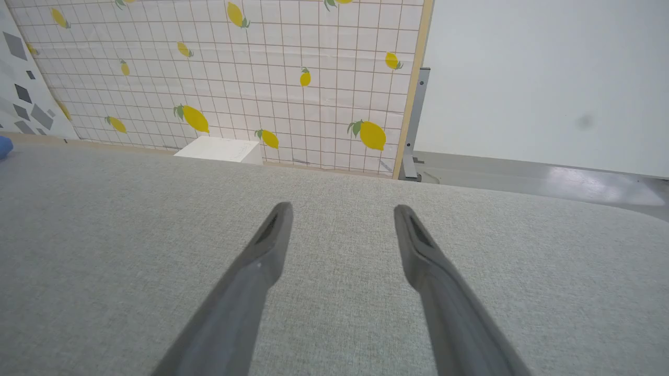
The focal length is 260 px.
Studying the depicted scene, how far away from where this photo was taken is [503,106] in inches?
32.92

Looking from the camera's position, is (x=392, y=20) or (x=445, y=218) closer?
(x=445, y=218)

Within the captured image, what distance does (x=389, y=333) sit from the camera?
0.151 m

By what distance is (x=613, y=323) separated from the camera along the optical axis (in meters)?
0.161

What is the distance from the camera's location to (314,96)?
0.738 meters

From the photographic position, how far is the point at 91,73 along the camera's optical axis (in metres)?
0.810

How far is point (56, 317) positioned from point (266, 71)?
701mm

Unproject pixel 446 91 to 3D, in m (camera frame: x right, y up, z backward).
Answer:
(0.365, 0.311, -0.837)

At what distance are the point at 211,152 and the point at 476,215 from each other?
0.766m

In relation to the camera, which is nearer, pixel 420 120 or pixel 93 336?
pixel 93 336

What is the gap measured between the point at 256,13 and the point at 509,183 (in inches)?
40.21

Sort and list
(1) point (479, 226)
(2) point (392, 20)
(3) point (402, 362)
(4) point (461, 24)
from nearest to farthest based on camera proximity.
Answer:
(3) point (402, 362), (1) point (479, 226), (2) point (392, 20), (4) point (461, 24)

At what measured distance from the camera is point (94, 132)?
3.134ft

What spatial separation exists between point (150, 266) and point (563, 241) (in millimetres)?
348

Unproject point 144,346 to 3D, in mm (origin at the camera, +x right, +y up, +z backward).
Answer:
(-106, -90, -138)

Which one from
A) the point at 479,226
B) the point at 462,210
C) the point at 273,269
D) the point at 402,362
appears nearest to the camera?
the point at 273,269

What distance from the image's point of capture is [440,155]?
0.971 metres

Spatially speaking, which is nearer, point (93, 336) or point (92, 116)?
point (93, 336)

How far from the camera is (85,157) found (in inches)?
13.07

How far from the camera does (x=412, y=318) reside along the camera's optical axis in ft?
0.522

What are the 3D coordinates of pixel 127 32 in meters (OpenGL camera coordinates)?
(-0.602, 0.444, -0.714)

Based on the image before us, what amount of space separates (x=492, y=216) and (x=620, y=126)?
0.989 metres

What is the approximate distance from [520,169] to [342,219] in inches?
39.28
